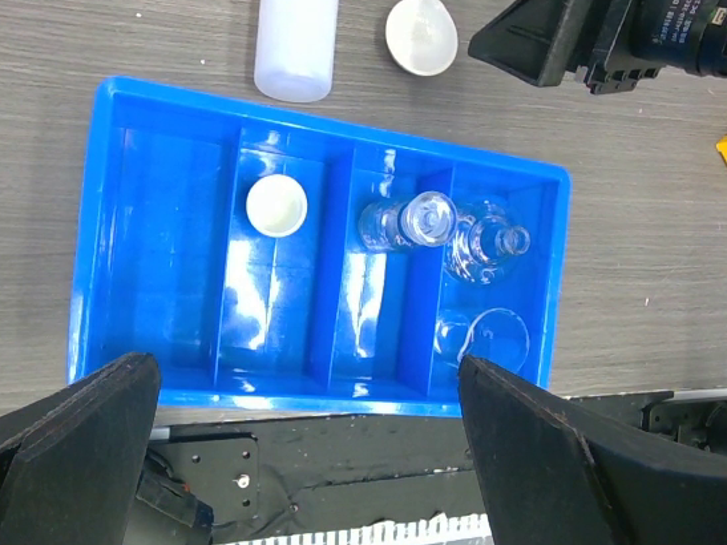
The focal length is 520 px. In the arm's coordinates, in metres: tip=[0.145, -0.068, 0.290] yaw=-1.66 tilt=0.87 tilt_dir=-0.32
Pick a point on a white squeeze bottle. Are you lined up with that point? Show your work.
White squeeze bottle: pixel (298, 12)
Where the gripper would land if it went straight down: (222, 313)
Gap right in the image: about 0.053 m
Gap up in the image: about 0.217 m
Image right, in the arm's axes = (cos(yaw), sin(yaw)) = (cos(-1.66), sin(-1.66)) = (-0.089, -0.996)
Image up, in the arm's axes = (-sin(yaw), cos(yaw)) = (0.996, -0.089)
Move = gap right * image right + gap up * image up = 0.053 * (-0.089, -0.996) + 0.217 * (0.996, -0.089) = (0.211, -0.072) m
New position = tip + move = (0.145, -0.068) + (0.211, -0.072) = (0.356, -0.140) m
Distance to move = sqrt(0.211^2 + (-0.072)^2) = 0.223 m
Lined up (within 0.02 m)? 0.223 >= 0.02, so no
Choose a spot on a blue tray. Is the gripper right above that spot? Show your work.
Blue tray: pixel (298, 322)
Where the gripper would land if it went straight down: (222, 313)
Gap right in the image: about 0.065 m
Gap up in the image: about -0.010 m
Image right, in the arm's axes = (cos(yaw), sin(yaw)) = (cos(-1.66), sin(-1.66)) = (-0.089, -0.996)
Image up, in the arm's axes = (-sin(yaw), cos(yaw)) = (0.996, -0.089)
Move = gap right * image right + gap up * image up = 0.065 * (-0.089, -0.996) + (-0.010) * (0.996, -0.089) = (-0.016, -0.064) m
New position = tip + move = (0.145, -0.068) + (-0.016, -0.064) = (0.129, -0.132) m
Distance to move = sqrt((-0.016)^2 + (-0.064)^2) = 0.066 m
Lined up (within 0.02 m)? 0.066 >= 0.02, so no
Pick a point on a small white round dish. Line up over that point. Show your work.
Small white round dish: pixel (421, 39)
Where the gripper would land if it went straight down: (222, 313)
Gap right in the image: about 0.168 m
Gap up in the image: about 0.227 m
Image right, in the arm's axes = (cos(yaw), sin(yaw)) = (cos(-1.66), sin(-1.66)) = (-0.089, -0.996)
Image up, in the arm's axes = (-sin(yaw), cos(yaw)) = (0.996, -0.089)
Move = gap right * image right + gap up * image up = 0.168 * (-0.089, -0.996) + 0.227 * (0.996, -0.089) = (0.211, -0.188) m
New position = tip + move = (0.145, -0.068) + (0.211, -0.188) = (0.356, -0.256) m
Distance to move = sqrt(0.211^2 + (-0.188)^2) = 0.283 m
Lined up to begin with (within 0.02 m)? 0.283 >= 0.02, so no
